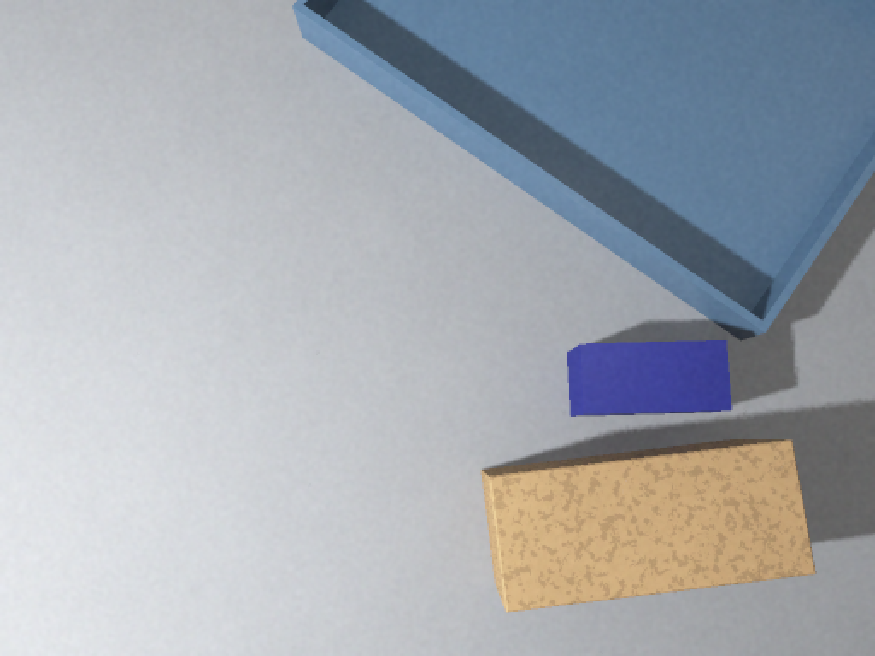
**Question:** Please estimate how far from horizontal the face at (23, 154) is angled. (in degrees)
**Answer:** 0°

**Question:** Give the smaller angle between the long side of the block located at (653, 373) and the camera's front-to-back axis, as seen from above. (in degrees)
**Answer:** 89°

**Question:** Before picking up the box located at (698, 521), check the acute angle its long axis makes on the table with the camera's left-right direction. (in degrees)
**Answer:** 7°

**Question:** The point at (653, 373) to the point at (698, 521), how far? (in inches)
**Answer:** 3 inches

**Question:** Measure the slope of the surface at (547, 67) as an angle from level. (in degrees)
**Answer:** 0°

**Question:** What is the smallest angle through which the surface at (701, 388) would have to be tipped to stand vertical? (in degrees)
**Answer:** 90°

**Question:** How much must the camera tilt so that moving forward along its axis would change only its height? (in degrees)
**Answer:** 8°

